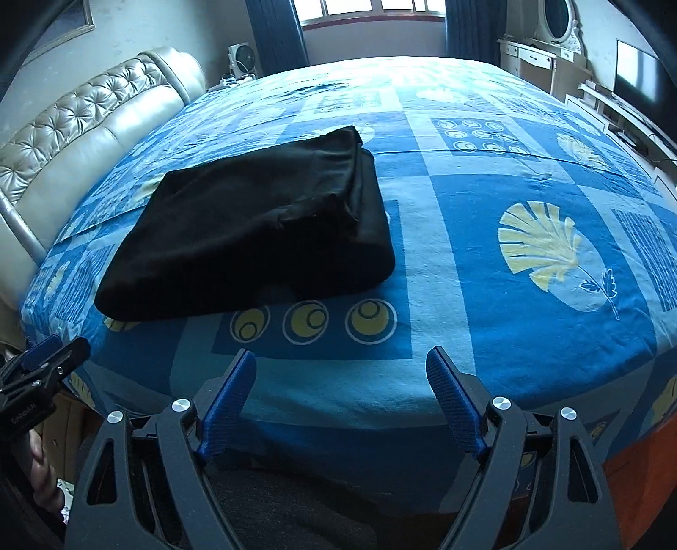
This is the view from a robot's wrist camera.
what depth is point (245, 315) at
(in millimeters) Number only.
189
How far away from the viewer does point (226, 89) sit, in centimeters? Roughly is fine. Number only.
120
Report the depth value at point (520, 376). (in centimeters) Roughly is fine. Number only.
13
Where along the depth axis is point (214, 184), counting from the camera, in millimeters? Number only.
228
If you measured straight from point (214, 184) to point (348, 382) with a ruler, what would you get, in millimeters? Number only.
224
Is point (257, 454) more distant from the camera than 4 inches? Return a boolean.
True
